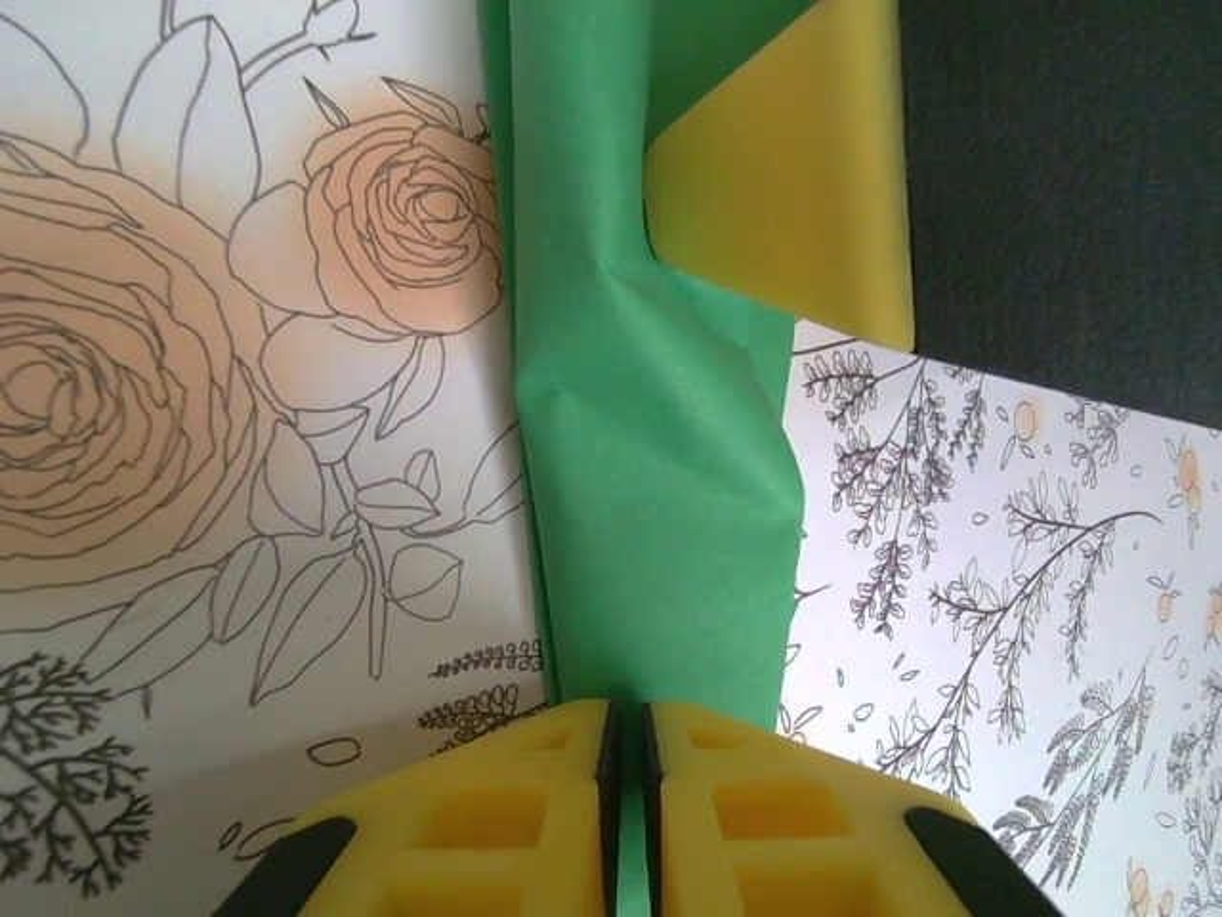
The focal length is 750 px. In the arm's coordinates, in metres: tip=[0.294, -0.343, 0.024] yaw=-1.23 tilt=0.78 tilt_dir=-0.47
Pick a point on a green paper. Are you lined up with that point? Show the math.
Green paper: pixel (652, 371)
Where the gripper would land if lowered straight down: (596, 717)
Offset right in the picture ≈ 0.001 m
Offset up in the picture ≈ 0.044 m
Picture right, in the arm's axes = (cos(yaw), sin(yaw)) = (cos(-1.23), sin(-1.23)) = (0.334, -0.942)
Picture up, in the arm's axes = (-sin(yaw), cos(yaw)) = (0.942, 0.334)
Move = offset right * picture right + offset up * picture up = 0.001 * (0.334, -0.942) + 0.044 * (0.942, 0.334) = (0.042, 0.014) m
Goal = tip + move = (0.294, -0.343) + (0.042, 0.014) = (0.336, -0.329) m
Length of the move = sqrt(0.042^2 + 0.014^2) = 0.044 m
Lined up (within 0.02 m)? 0.044 >= 0.02, so no
